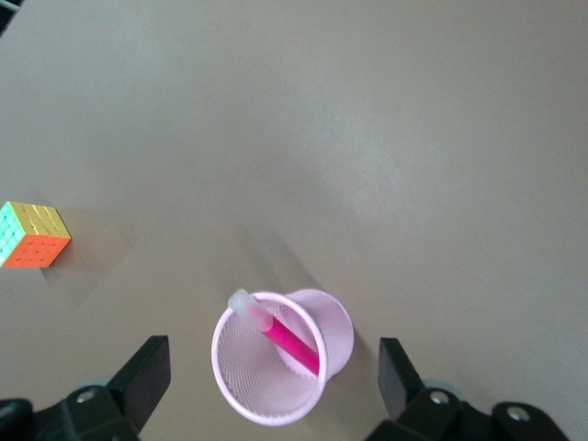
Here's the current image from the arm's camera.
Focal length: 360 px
**What's the range from the camera to the pink marker seen at <293, 340>? Answer in inches.**
Around 10.9 inches

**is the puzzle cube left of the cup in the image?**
Yes, it's to the left.

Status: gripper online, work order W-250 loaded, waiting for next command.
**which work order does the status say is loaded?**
The loaded work order is W-250.

**Judging from the image, how far is the colour cube seen at <32, 235> from the pale pink cup seen at <336, 324>? Answer in inches.**
Around 15.0 inches

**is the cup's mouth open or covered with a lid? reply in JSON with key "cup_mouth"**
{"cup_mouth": "open"}

**Please verify whether the lens is less than 9 inches from the pale pink cup seen at <336, 324>. (Y/N)**
N

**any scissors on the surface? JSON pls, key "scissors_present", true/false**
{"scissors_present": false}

**Point <134, 359> and the colour cube seen at <32, 235>: which one is nearer to the camera?**
Point <134, 359>

